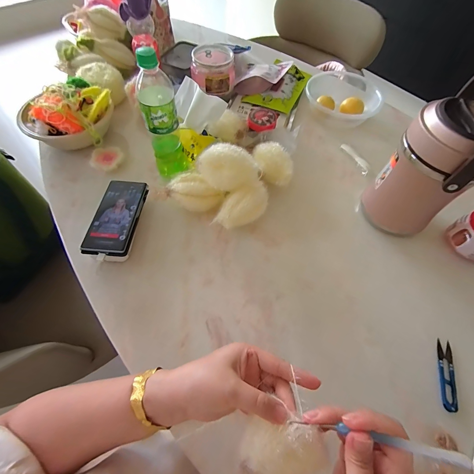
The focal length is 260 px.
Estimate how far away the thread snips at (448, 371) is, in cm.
39.7
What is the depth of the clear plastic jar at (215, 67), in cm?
65.8
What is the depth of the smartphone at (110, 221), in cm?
47.9
